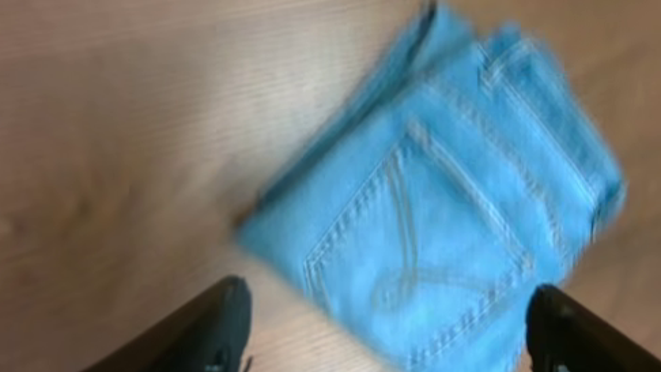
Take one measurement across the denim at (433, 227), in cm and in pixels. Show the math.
Actual size ~ 24.3 cm
Edges: (350, 332), (560, 69)
Size in pixels = sqrt((560 - 350)**2 + (332 - 69)**2) = 337 px
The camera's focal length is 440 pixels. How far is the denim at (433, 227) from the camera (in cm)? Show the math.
Depth = focal length * actual size / size in pixels = 440 * 24.3 / 337 = 31.7 cm
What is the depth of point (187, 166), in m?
0.295
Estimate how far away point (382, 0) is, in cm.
34.4
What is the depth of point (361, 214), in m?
0.289
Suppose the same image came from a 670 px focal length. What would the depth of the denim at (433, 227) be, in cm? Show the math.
Depth = focal length * actual size / size in pixels = 670 * 24.3 / 337 = 48.3 cm
